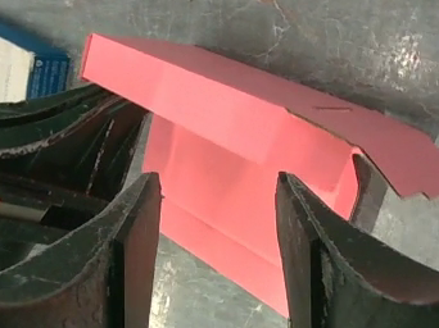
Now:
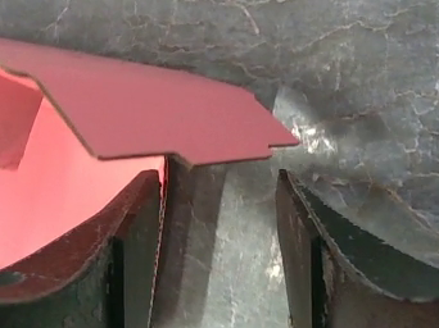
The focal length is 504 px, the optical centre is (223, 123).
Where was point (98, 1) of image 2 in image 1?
[306, 43]
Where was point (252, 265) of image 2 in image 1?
[418, 241]
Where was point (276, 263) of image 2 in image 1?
[435, 241]
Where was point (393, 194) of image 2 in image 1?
out of view
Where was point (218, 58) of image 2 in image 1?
[404, 97]
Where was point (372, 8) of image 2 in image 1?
out of view
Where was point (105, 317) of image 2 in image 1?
on the gripper
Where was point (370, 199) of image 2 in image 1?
out of view
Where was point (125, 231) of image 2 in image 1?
on the gripper
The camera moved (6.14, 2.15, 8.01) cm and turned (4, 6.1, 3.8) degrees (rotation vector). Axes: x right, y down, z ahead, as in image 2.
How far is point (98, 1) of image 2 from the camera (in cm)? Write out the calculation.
In image 1: (306, 43)
Lens distortion: small
Corrected for the turn = (306, 43) rotated by (-4, -6.1, -3.8) degrees = (247, 76)
Parallax in x = 247 - 98 = 149 px
Pixels from centre = 247 - 223 = 24 px
Depth = (focal length * move right - pixels from centre * move ahead) / parallax = (504 * 6.14 - 24 * 8.01) / 149 = (3094.56 - 192.24) / 149 = 2902.32 / 149 = 19.5 cm
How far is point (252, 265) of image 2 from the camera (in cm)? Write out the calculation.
In image 1: (418, 241)
Lens distortion: small
Corrected for the turn = (418, 241) rotated by (-4, -6.1, -3.8) degrees = (370, 263)
Parallax in x = 370 - 252 = 118 px
Pixels from centre = 370 - 223 = 147 px
Depth = (focal length * move right - pixels from centre * move ahead) / parallax = (504 * 6.14 - 147 * 8.01) / 118 = (3094.56 - 1177.47) / 118 = 1917.09 / 118 = 16.2 cm
